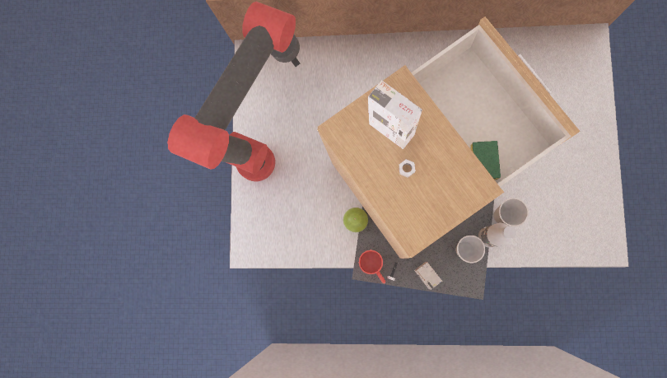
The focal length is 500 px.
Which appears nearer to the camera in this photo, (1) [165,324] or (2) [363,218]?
(2) [363,218]

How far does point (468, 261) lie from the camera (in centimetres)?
135.4

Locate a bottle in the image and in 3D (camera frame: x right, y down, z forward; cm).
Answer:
[496, 235], at (41.5, 11.7, 128.0)

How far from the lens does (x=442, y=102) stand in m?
1.23

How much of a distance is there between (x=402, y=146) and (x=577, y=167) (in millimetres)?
678

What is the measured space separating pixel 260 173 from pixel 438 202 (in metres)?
0.62

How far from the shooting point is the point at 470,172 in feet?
3.52

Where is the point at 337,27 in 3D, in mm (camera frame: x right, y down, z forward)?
(11, -487, 1522)

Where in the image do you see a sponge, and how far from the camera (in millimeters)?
(487, 156), 1174 millimeters

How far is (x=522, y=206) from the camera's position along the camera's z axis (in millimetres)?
1361

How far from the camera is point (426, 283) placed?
1379mm

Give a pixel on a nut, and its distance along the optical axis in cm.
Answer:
[407,163], 107.3 cm

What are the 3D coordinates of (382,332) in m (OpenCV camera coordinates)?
(0.205, 0.600, 2.104)

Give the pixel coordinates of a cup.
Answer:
(511, 212)

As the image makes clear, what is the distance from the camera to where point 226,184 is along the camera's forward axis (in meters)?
2.25

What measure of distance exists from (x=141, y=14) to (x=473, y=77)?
5.934 feet

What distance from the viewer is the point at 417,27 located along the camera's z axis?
1.53 meters

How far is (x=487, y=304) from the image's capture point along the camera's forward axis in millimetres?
2086

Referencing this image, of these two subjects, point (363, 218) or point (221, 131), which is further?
point (363, 218)

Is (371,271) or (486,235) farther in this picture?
(371,271)

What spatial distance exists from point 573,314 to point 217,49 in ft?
6.34
